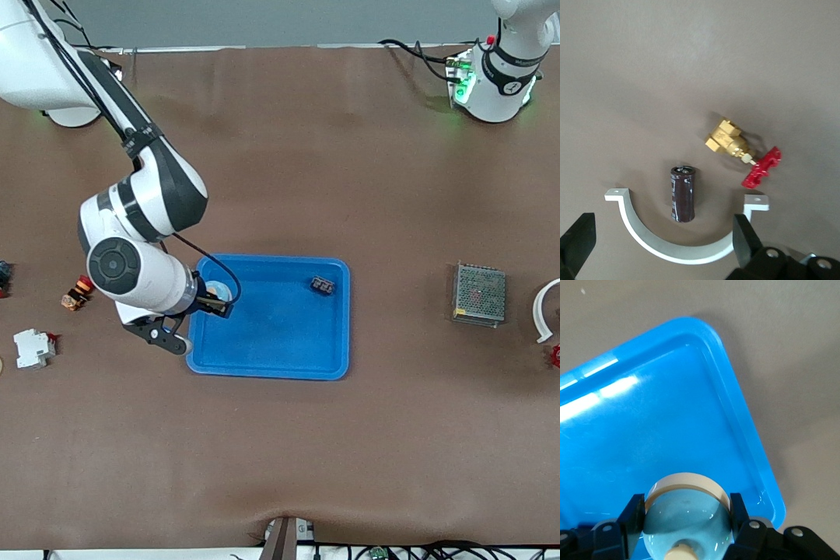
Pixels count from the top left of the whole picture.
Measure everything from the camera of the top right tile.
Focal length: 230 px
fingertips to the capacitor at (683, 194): 10.3 centimetres
